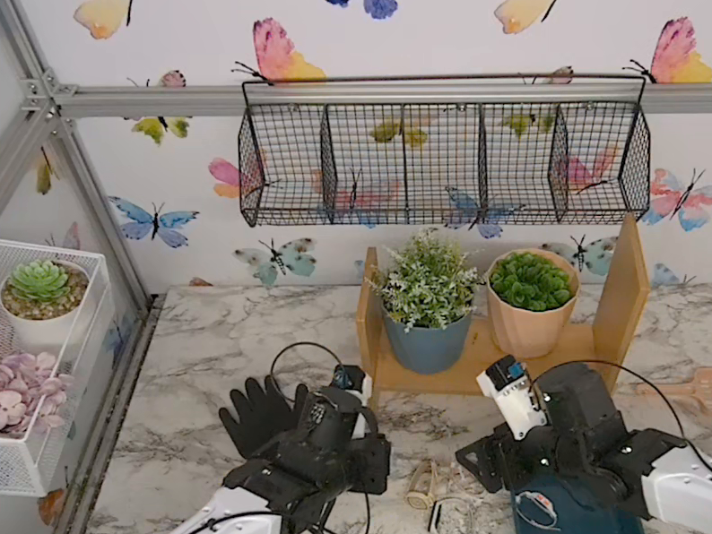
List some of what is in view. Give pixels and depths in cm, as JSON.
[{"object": "pink pebbles pile", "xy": [16, 391], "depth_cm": 63.4}, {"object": "aluminium frame post", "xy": [52, 116], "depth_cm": 94.7}, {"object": "black and yellow work glove", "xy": [258, 417], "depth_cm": 105.4}, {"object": "blue plant pot", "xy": [431, 350], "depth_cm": 104.4}, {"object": "succulent in white pot", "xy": [39, 300], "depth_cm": 72.6}, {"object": "green leafy plant", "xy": [425, 286], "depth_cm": 90.6}]
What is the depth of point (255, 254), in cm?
121.4
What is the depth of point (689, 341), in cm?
116.6
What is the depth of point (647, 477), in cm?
61.7
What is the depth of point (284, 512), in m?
0.599
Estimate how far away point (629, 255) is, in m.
0.870
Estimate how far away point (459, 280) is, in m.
0.917
